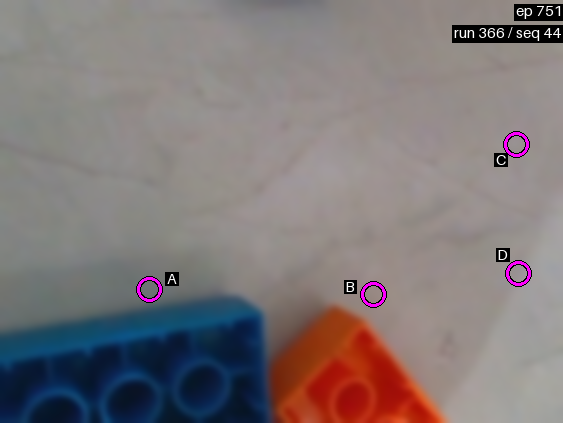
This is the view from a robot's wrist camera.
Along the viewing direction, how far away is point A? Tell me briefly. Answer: Looking through the camera, point A is about 17.8 cm away.
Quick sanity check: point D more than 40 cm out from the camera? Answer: no
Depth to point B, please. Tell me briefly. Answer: Relative to the camera, point B sits at a depth of 20.3 cm.
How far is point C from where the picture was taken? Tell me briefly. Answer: Seen from the camera, point C lies at a depth of 21.7 cm.
